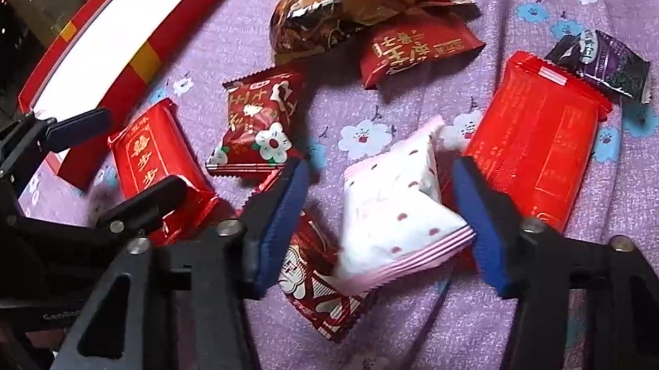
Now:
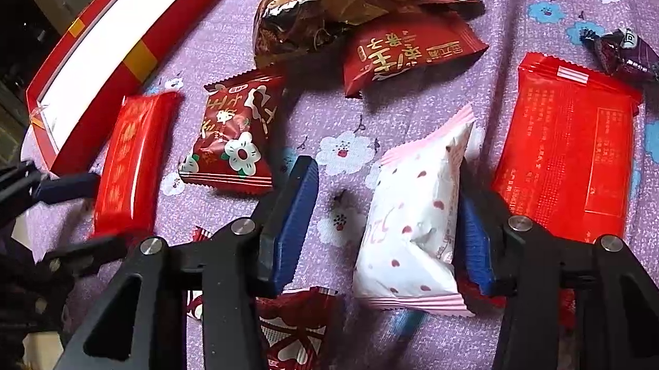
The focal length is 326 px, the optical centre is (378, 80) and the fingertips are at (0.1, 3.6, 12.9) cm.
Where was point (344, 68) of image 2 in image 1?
[361, 63]
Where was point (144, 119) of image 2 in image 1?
[159, 118]
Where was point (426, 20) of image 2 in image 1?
[430, 20]
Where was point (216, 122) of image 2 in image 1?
[244, 115]
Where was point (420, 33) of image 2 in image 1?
[427, 32]
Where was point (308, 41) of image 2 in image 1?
[323, 40]
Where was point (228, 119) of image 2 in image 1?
[257, 112]
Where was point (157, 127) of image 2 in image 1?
[173, 126]
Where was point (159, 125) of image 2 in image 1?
[174, 124]
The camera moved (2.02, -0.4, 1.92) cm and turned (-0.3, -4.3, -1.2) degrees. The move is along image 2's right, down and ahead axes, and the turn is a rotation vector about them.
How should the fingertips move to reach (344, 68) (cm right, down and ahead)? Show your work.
Match in image 1: (361, 63)
Lens distortion: small
Without the rotation = (361, 63) rotated by (0.3, 4.3, 1.2) degrees = (386, 61)
Shift in x = 386 - 344 = 42 px
Pixels from centre = 386 - 378 = 8 px
Depth = (focal length * move right - pixels from centre * move ahead) / shift = (326 * 2.02 - 8 * 1.92) / 42 = (658.52 - 15.36) / 42 = 643.16 / 42 = 15.3 cm
Right of the camera = (x - centre x) * depth / focal length = (344 - 378) * 15.3 / 326 = -1.6 cm
Down from the camera = (y - centre y) * depth / focal length = (68 - 80) * 15.3 / 326 = -0.6 cm
From the fingertips = (right, down, depth) - fingertips = (-1.6, -0.6, 15.3) - (0.1, 3.6, 12.9) = (-1.7, -4.2, 2.4) cm
Would closing now pinch that exact spot? no
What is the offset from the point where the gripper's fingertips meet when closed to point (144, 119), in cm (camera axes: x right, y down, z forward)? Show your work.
Match in image 1: (159, 118)
Lens distortion: too large to triangulate
Estimated depth: about 17.0 cm
Right of the camera: about -15.2 cm
Down from the camera: about 2.5 cm
From the fingertips = (right, down, depth) - fingertips = (-15.2, 2.5, 17.0) - (0.1, 3.6, 12.9) = (-15.3, -1.1, 4.1) cm
Would closing now pinch that exact spot? no
